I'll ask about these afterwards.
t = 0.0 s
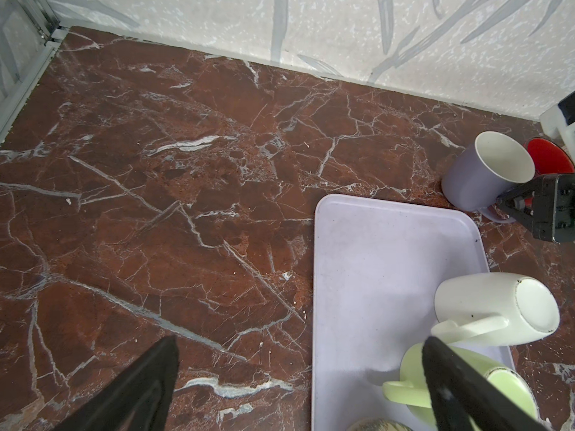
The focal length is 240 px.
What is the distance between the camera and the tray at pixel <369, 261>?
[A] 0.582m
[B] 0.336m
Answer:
[B] 0.336m
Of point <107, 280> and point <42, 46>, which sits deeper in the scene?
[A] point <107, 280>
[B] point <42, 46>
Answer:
[B] point <42, 46>
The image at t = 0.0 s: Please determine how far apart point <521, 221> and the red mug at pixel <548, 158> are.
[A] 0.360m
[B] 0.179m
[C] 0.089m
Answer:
[B] 0.179m
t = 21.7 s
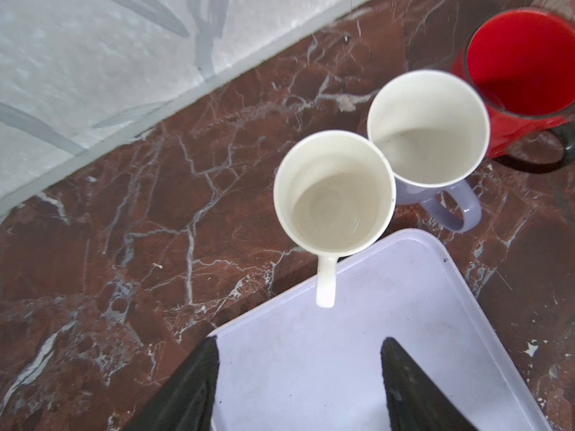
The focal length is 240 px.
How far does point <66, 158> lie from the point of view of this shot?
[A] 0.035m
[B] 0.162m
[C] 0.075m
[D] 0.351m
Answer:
[D] 0.351m
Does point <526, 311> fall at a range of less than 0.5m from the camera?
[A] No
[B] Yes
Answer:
[B] Yes
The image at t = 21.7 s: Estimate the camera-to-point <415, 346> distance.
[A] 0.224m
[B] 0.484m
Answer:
[A] 0.224m
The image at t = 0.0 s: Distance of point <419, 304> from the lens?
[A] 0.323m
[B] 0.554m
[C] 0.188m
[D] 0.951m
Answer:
[A] 0.323m
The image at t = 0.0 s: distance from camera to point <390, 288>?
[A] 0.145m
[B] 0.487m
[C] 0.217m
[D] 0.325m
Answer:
[D] 0.325m
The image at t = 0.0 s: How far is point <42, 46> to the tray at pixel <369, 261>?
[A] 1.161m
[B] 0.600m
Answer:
[B] 0.600m
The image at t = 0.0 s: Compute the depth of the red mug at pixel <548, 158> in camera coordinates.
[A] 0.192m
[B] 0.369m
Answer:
[B] 0.369m
